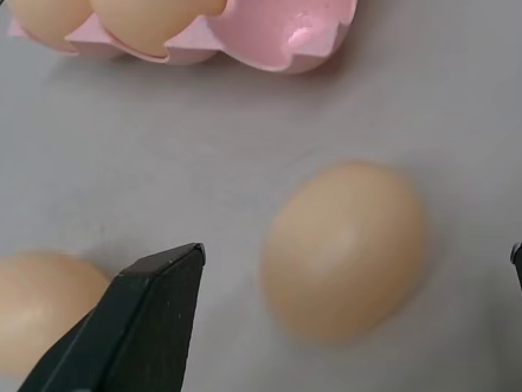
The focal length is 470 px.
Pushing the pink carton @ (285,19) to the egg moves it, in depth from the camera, closer
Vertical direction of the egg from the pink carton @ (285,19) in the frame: down
